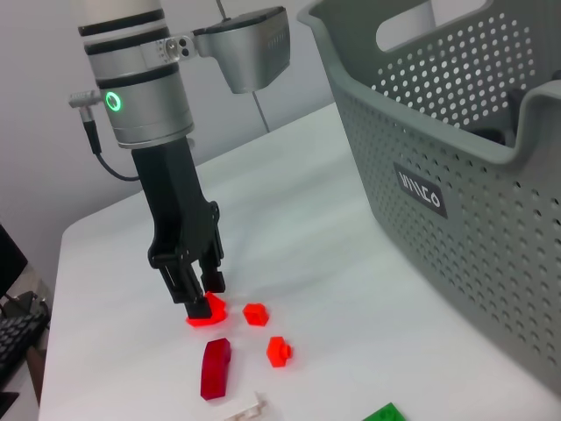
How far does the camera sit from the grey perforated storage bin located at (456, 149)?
24.3 cm
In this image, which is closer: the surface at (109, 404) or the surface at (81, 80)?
The surface at (109, 404)
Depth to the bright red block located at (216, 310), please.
44.1 cm
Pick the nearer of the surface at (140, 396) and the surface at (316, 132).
The surface at (140, 396)
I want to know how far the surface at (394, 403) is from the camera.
32.6 cm
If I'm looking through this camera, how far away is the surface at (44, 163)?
71.3 cm
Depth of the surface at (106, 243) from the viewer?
64.2 cm
